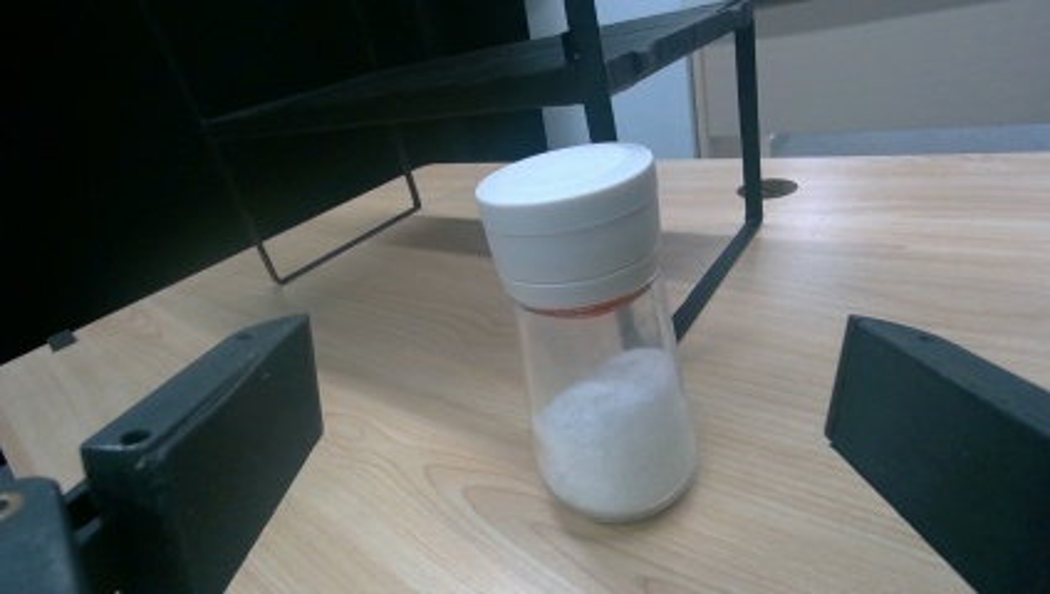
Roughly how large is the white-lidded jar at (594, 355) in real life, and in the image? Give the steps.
Physical size ≈ 13.9 cm
Endpoints: (560, 149), (622, 520)
Size in the image = √((622 − 560)² + (520 − 149)²) = 376 px
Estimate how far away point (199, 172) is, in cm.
125.4
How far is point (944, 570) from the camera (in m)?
0.172
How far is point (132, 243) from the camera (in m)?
1.175
